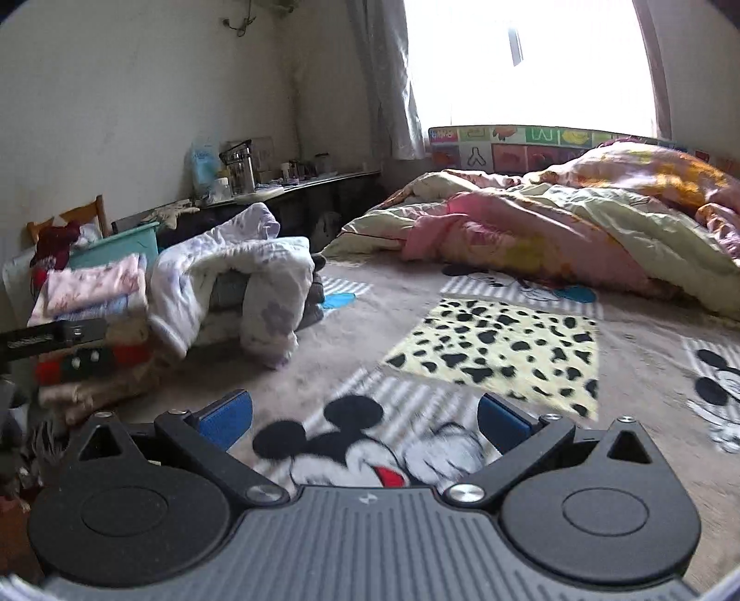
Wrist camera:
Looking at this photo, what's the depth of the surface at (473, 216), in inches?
32.8 inches
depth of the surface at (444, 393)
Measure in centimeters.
40.7 centimeters
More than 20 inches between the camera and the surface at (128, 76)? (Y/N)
Y
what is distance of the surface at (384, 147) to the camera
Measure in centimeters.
175.1 centimeters
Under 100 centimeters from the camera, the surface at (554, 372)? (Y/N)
Y
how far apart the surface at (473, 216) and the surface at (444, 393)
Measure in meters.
0.576 meters
